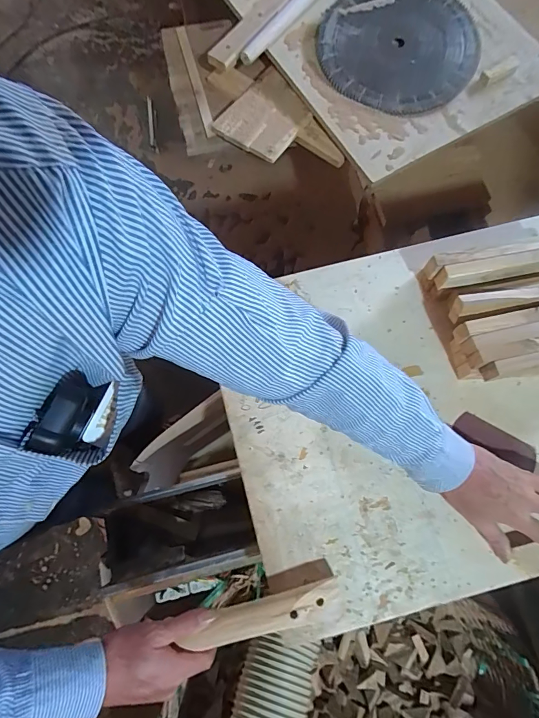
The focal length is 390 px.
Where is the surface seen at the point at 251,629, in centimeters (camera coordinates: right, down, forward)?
(-2.2, 32.8, 47.6)

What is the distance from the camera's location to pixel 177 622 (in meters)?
0.466

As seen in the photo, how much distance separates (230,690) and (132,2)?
3044mm

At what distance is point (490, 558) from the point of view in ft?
1.687

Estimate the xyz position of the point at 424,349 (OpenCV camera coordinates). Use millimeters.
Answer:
(239, -14, 606)

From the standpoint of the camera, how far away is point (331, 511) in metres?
0.539

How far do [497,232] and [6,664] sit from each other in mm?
879

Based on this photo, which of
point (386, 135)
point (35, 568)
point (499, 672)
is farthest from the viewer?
point (35, 568)

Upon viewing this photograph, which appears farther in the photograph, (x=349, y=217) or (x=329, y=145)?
(x=349, y=217)

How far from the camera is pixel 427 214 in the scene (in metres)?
1.111

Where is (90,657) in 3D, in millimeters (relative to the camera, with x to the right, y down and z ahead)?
(-195, 325, 427)

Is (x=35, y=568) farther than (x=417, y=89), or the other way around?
(x=35, y=568)

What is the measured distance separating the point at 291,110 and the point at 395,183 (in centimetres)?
37.0

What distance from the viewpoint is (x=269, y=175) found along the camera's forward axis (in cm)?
178.7

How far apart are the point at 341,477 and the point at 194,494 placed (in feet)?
1.087

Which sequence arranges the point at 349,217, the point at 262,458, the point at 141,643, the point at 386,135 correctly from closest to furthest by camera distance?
the point at 141,643 → the point at 262,458 → the point at 386,135 → the point at 349,217

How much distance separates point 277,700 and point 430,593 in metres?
0.675

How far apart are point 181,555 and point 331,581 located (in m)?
0.290

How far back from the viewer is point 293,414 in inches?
22.91

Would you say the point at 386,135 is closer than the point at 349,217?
Yes

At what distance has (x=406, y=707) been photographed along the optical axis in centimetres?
96.0

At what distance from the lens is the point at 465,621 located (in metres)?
1.018

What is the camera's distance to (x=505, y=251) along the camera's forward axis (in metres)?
0.566
